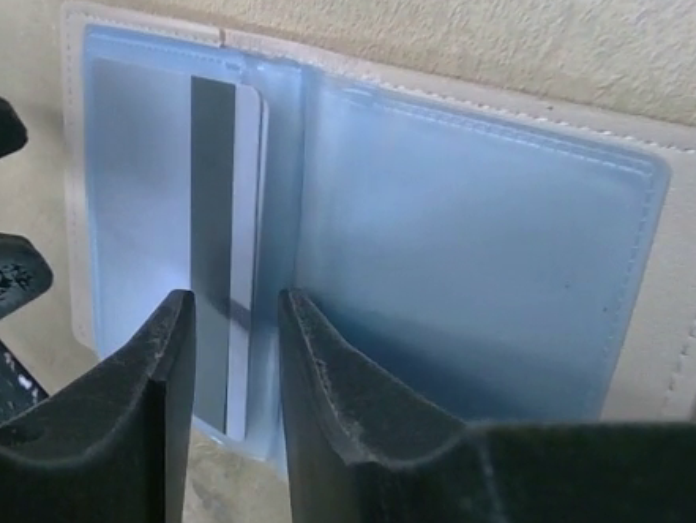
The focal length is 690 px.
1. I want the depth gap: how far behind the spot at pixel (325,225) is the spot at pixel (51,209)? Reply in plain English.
The spot at pixel (51,209) is 7.1 cm farther back.
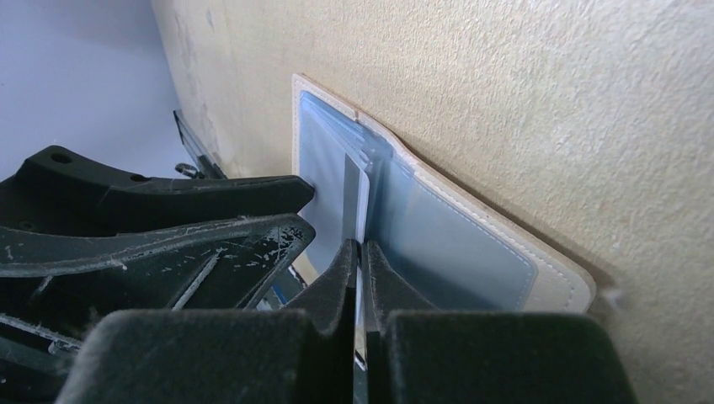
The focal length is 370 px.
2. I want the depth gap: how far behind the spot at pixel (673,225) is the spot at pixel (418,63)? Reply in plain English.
The spot at pixel (418,63) is 4.3 cm farther back.
